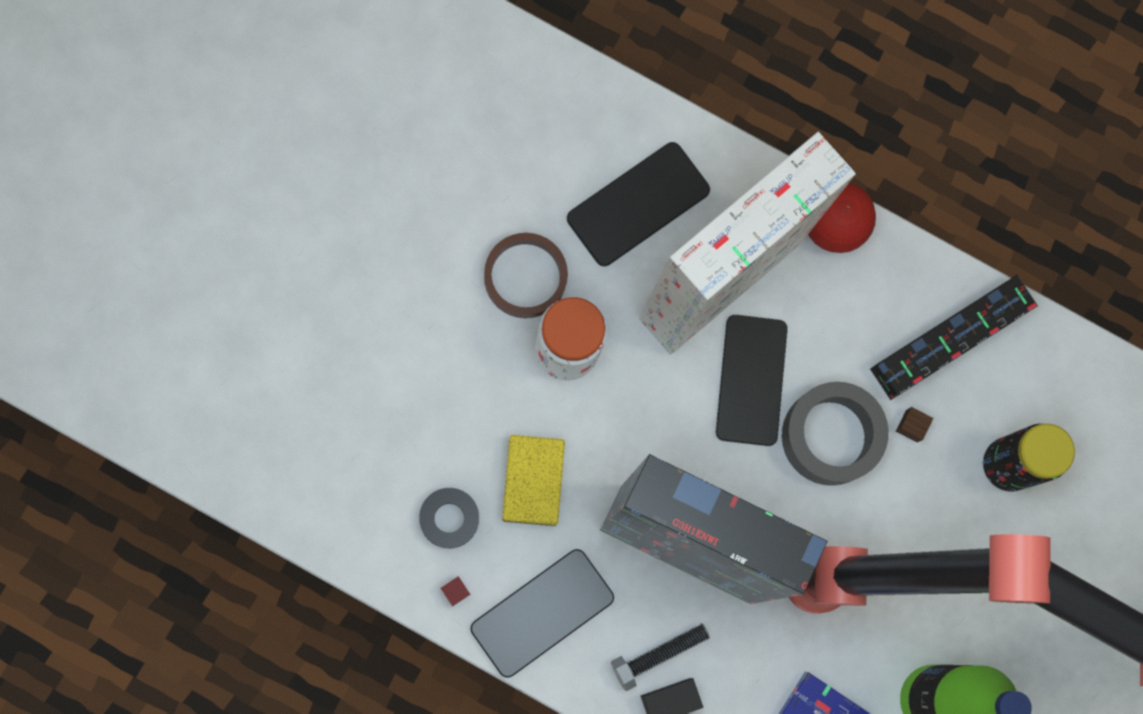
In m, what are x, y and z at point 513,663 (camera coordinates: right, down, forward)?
(-0.062, 0.328, 1.961)

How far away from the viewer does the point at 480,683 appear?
2.58 metres

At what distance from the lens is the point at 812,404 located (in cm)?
198.4

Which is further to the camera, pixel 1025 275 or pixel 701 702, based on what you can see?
pixel 1025 275

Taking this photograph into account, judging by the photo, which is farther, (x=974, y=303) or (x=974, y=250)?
(x=974, y=250)

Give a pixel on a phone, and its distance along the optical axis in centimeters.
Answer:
[542,613], 197.1 centimeters

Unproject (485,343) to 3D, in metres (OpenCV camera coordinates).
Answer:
(-0.095, -0.015, 2.024)

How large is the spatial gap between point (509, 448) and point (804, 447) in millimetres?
318

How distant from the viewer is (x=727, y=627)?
1988mm

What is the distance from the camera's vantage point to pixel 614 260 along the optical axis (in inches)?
80.31

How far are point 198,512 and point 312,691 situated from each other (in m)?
0.30

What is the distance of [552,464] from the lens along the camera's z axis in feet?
6.48

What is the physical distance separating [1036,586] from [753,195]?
1.468 ft

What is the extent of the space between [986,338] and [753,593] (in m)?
0.41

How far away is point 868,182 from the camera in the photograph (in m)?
2.73

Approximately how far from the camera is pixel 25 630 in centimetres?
256.0

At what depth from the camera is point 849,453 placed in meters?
2.03

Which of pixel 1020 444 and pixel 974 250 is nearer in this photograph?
pixel 1020 444
